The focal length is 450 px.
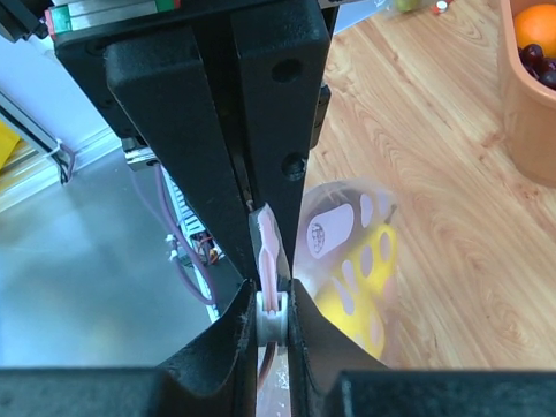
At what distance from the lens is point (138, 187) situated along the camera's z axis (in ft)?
2.358

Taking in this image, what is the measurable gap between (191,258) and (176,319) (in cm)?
8.6

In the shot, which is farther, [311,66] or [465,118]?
[465,118]

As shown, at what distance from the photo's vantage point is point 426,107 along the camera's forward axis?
2.081 ft

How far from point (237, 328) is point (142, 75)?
0.058 m

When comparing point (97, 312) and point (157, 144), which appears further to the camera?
point (97, 312)

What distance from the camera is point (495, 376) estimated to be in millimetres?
33

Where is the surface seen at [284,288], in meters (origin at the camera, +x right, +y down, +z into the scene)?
(0.002, 0.024, 0.133)

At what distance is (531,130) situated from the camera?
1.501 ft

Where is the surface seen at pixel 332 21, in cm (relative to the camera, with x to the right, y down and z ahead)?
(1.6, -5.5, 13.3)

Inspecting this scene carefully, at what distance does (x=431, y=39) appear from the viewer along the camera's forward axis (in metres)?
0.696

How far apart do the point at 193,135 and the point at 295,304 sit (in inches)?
1.99

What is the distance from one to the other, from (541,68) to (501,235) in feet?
0.600

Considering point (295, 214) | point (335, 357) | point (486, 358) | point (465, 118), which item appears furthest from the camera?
point (465, 118)

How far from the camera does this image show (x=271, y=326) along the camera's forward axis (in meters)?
0.125

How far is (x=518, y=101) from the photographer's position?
448 millimetres

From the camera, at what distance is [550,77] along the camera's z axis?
0.441 meters

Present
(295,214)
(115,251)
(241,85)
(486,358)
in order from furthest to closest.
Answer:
(115,251) > (486,358) > (295,214) > (241,85)

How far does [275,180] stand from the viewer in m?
0.131

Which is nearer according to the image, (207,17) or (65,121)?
(207,17)

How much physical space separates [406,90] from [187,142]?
60.7cm

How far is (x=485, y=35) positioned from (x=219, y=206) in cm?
67.7

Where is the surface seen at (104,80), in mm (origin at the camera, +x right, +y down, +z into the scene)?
(-42, -31, 109)
